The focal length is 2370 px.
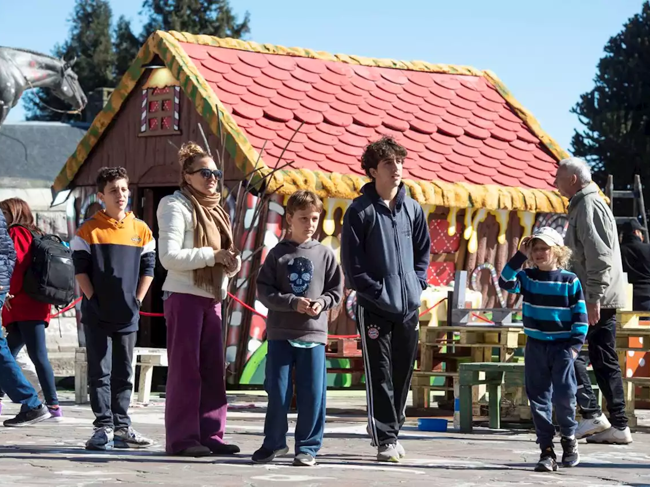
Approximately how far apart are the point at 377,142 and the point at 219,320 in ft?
4.30

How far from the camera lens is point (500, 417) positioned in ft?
57.2

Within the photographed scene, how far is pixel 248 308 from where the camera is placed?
20.8 meters

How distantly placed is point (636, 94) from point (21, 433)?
133 ft

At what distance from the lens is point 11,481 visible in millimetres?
10827

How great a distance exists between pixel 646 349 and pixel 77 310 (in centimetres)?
801

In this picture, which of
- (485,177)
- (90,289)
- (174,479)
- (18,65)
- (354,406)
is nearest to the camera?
(174,479)

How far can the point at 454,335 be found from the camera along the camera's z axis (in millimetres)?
21586

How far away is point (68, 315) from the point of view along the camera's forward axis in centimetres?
2900

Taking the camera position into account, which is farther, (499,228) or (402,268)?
(499,228)

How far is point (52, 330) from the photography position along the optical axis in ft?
93.1

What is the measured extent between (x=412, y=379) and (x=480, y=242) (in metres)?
5.40

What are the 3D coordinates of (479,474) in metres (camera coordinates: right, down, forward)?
(0.78, 1.17, 12.02)

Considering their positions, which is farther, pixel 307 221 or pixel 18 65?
pixel 18 65

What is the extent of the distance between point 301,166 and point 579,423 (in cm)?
675

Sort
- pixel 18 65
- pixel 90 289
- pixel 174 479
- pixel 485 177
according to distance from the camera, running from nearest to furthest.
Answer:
pixel 174 479
pixel 90 289
pixel 485 177
pixel 18 65

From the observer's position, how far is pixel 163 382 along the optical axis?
919 inches

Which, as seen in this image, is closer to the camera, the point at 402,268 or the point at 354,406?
the point at 402,268

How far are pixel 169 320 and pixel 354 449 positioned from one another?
5.14 feet

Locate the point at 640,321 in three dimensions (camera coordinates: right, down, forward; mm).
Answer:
(2572, 639, 19331)

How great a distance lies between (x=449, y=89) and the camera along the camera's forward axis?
26733 mm

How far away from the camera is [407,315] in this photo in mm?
12887

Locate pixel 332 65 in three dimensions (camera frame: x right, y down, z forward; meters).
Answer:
(0.08, -1.92, 25.56)
